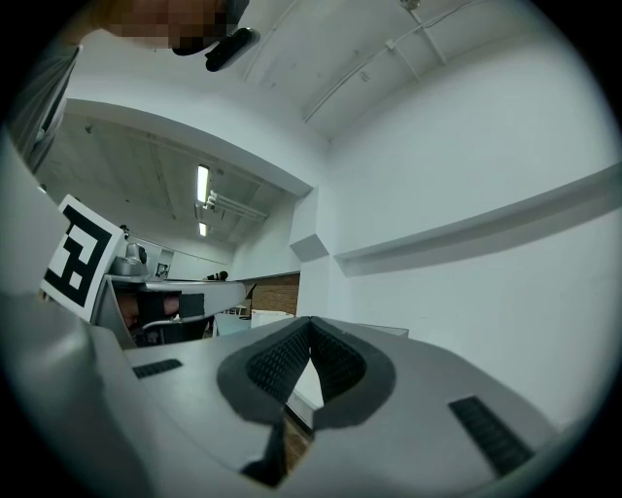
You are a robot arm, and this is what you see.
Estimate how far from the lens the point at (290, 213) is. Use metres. 2.157 metres.
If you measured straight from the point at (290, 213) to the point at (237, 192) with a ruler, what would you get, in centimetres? 161.9 centimetres.
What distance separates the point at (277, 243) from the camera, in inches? 86.8 inches.
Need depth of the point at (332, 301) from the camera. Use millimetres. 1014 millimetres.
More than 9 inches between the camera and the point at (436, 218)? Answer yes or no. Yes.
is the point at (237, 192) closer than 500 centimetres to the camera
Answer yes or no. Yes.
